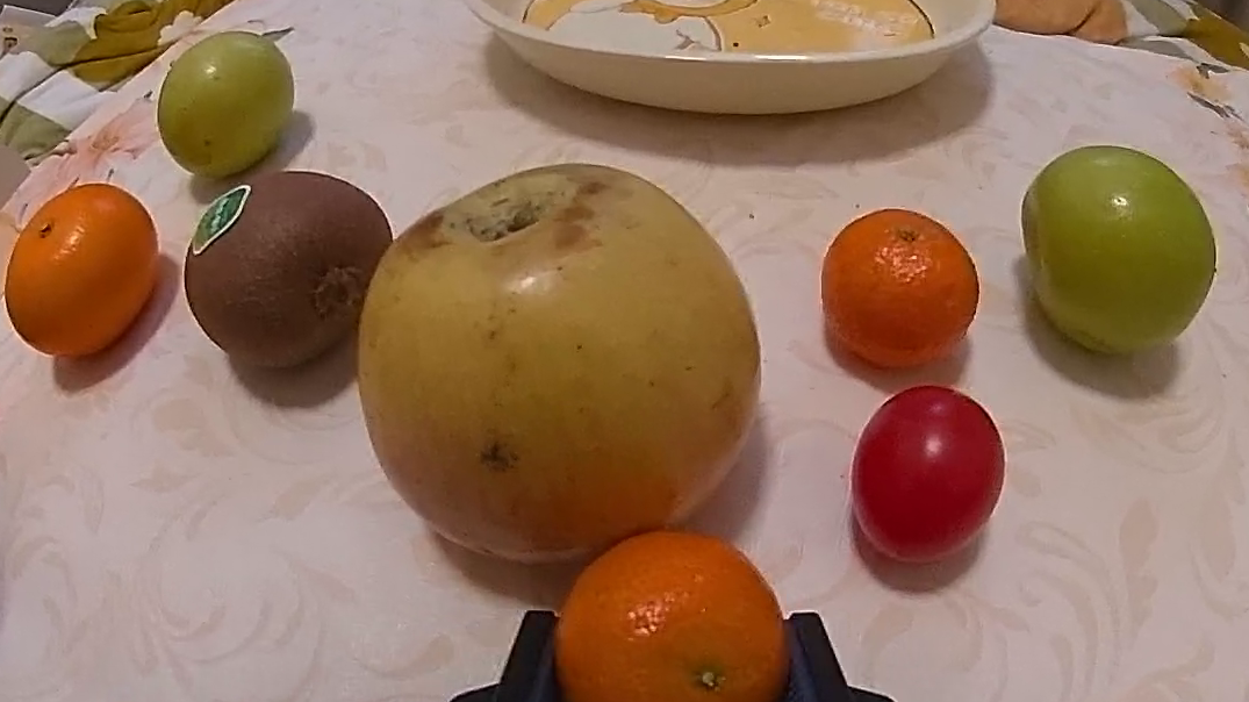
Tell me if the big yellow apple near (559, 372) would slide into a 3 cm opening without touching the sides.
no
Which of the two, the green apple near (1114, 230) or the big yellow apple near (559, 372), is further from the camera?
The green apple is deeper.
